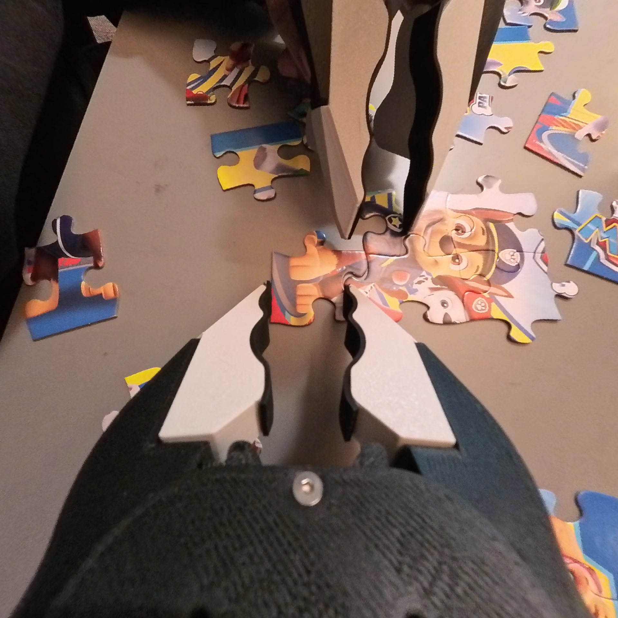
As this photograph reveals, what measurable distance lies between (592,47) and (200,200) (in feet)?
1.072

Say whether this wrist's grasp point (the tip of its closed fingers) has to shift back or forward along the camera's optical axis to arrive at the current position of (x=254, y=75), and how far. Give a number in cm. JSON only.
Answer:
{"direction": "forward", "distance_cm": 3.5}

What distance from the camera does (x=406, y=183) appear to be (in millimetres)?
151

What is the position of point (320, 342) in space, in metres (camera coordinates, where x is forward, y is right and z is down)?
(0.151, 0.006, 0.020)

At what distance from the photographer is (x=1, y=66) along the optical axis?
134 millimetres

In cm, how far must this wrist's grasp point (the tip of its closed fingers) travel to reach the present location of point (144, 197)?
12.1

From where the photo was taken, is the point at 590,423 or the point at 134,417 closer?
the point at 134,417

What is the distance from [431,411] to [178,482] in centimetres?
6.1

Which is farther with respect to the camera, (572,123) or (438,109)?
(572,123)

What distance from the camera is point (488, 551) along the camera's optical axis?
0.042 metres

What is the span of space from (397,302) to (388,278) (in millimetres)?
16

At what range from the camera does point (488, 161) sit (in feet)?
0.594

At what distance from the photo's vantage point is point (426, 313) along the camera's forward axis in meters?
0.157

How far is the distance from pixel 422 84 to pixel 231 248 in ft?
0.429

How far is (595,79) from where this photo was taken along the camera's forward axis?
19.9 cm

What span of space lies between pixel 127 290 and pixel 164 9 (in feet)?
0.731

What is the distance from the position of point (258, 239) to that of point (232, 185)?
42 mm

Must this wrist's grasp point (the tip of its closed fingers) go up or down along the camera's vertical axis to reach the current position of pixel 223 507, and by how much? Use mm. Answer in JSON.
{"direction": "down", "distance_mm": 50}

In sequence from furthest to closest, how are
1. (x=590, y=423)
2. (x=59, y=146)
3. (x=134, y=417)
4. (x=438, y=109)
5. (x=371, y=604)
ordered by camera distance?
(x=59, y=146), (x=590, y=423), (x=438, y=109), (x=134, y=417), (x=371, y=604)

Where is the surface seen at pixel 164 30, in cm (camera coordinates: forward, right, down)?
(19.4, -10.8, -20.9)

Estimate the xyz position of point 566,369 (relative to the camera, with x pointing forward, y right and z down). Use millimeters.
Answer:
(152, 151, 35)

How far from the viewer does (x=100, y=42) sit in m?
0.201

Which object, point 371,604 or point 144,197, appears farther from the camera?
point 144,197

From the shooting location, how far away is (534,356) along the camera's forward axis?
153 millimetres

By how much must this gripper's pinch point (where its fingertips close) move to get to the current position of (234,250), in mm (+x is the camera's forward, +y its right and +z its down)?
(9, -46, -22)

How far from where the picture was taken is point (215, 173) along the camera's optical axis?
17.2 cm

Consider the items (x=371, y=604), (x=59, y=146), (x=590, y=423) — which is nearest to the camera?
(x=371, y=604)
